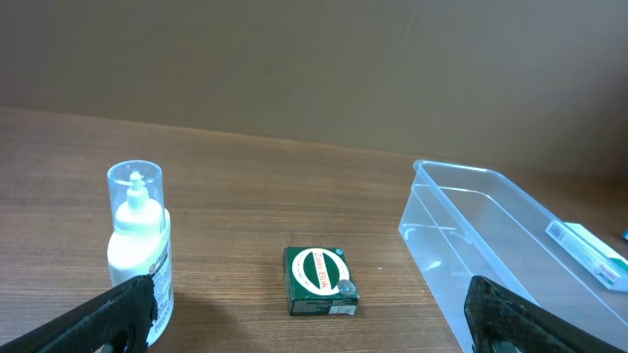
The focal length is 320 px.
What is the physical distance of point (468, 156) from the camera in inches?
28.41

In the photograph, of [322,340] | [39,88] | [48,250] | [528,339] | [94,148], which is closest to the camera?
[528,339]

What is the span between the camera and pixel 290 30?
1.743 feet

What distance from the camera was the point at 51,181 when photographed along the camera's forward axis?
37.9cm

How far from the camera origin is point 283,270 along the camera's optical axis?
1.088ft

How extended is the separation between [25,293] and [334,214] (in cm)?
32.0

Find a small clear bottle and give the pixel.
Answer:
(140, 251)

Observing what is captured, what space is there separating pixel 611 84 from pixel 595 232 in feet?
1.152

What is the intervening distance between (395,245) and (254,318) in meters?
0.205

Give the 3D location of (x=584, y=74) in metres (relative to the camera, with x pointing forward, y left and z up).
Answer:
(0.655, -0.554, 0.210)

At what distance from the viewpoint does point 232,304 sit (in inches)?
11.18

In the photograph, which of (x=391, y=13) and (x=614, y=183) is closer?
(x=391, y=13)

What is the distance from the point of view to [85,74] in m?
0.516

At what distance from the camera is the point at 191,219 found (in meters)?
0.373

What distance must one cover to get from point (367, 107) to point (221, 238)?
39.3 cm

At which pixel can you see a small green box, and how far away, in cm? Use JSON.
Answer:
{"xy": [320, 281], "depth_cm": 29.5}

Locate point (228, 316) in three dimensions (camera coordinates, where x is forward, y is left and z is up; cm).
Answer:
(27.3, 7.3, -11.9)

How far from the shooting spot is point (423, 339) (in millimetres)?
292
